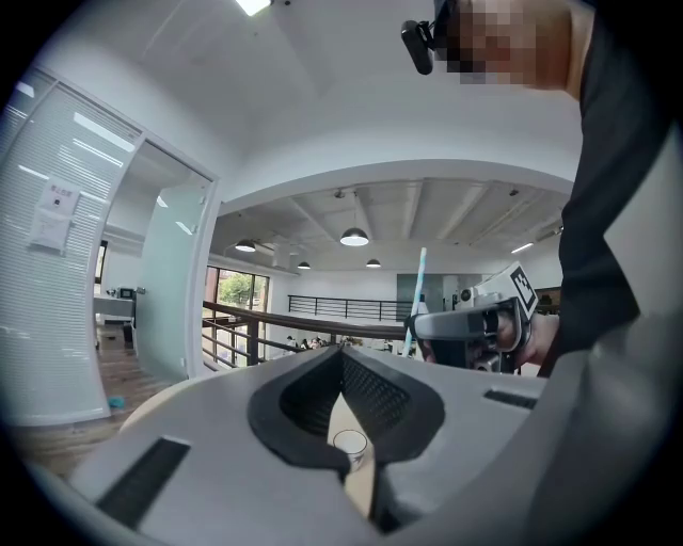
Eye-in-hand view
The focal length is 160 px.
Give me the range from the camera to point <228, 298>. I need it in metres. ~5.063 metres
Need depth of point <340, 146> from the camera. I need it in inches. ~45.8 inches
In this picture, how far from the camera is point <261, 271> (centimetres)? ~585.9 centimetres
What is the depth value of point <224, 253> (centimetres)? ~401.5 centimetres
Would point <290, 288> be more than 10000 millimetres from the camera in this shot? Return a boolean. false
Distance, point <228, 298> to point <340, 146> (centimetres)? ~594.1 centimetres
